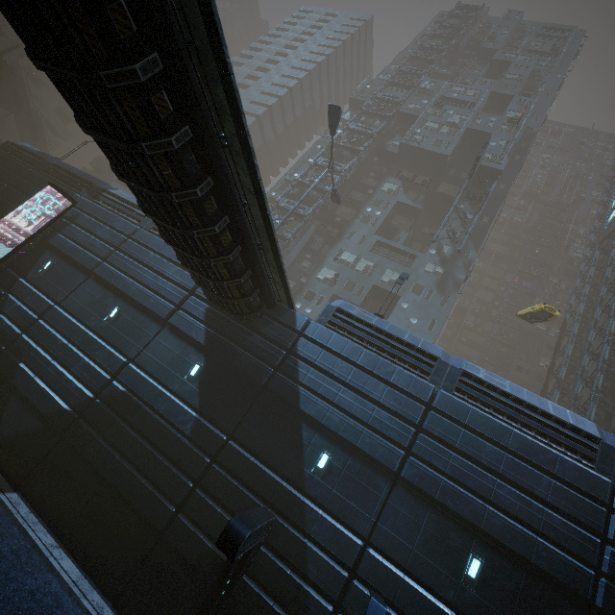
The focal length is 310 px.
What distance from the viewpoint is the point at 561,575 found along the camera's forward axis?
9.16m

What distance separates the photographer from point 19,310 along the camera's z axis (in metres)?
15.9

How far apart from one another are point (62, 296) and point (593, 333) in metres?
44.3

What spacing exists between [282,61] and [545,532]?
70.9m

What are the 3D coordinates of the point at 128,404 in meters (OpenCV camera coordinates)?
(-7.54, 4.07, 12.95)

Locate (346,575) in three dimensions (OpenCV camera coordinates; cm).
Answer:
(122, 838, 963)

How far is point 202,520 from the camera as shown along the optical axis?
1068 cm

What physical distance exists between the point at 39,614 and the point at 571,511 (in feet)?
51.8

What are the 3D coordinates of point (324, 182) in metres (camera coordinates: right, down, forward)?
(1.97, -14.66, 35.94)

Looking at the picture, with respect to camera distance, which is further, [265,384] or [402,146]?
[402,146]

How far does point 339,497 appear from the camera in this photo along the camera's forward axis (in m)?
10.8

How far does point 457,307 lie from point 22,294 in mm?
59357

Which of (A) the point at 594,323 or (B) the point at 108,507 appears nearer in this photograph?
(B) the point at 108,507

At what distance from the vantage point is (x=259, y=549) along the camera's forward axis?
10.1 m

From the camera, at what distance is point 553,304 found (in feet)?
181

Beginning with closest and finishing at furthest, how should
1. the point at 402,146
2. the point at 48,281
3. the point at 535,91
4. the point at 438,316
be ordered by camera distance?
1. the point at 48,281
2. the point at 438,316
3. the point at 402,146
4. the point at 535,91

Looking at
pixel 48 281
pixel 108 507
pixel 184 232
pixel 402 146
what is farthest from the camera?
pixel 402 146

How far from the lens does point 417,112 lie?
3994cm

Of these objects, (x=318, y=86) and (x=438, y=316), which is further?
(x=318, y=86)

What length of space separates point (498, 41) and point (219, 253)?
66.4m

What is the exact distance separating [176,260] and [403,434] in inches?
545

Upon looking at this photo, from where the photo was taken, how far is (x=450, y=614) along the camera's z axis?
897 centimetres

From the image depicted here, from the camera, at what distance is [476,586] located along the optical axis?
9367 mm
